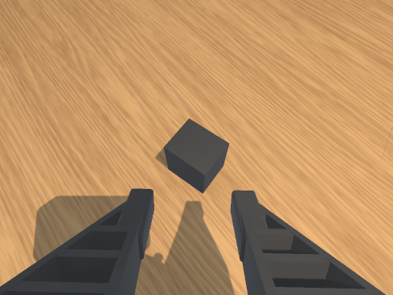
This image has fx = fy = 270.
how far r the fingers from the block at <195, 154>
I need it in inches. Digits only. 2.1
